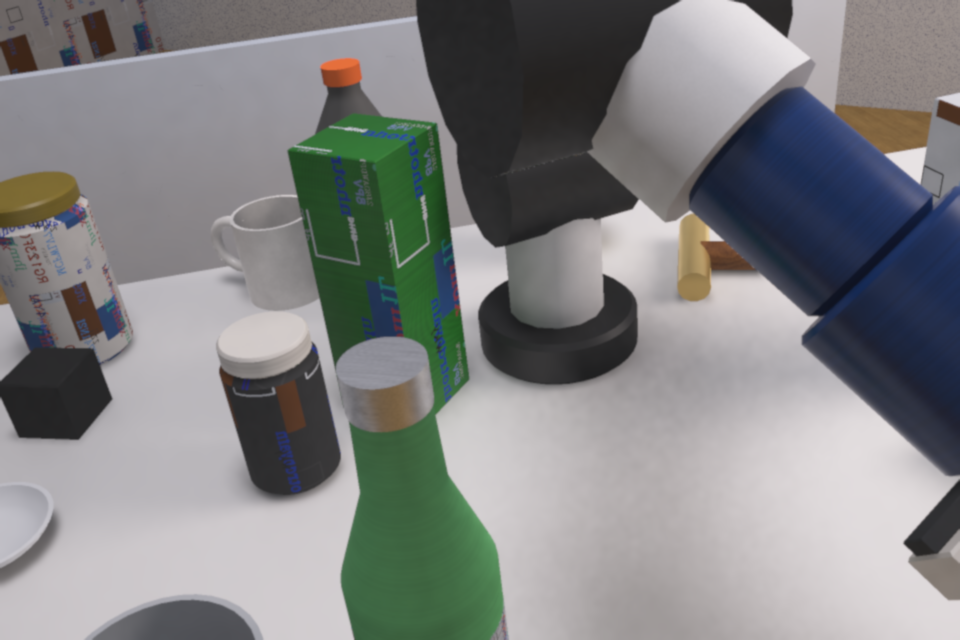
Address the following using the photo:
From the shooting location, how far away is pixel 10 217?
673mm

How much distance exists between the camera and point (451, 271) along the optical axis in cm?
63.2

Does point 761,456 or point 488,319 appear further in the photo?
point 488,319

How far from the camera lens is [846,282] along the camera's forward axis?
0.920ft

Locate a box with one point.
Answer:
[383,240]

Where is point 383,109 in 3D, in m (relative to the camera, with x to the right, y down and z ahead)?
(-0.111, -0.243, 1.059)

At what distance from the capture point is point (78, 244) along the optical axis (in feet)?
2.313

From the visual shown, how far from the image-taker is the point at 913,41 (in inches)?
101.85

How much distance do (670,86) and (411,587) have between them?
188 mm

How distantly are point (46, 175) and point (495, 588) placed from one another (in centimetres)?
56.0

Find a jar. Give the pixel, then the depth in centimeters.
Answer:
(278, 402), 55.1 centimeters

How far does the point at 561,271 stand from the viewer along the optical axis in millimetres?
645

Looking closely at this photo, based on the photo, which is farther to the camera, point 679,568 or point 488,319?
point 488,319

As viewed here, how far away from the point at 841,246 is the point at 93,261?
1.988 feet

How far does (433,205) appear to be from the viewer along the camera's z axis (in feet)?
1.955

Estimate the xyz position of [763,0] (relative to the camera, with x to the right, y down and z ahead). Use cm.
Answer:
(9.3, -10.5, 30.0)

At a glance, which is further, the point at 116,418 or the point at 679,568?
the point at 116,418

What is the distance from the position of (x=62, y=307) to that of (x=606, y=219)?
490 mm

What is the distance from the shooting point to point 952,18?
2509mm
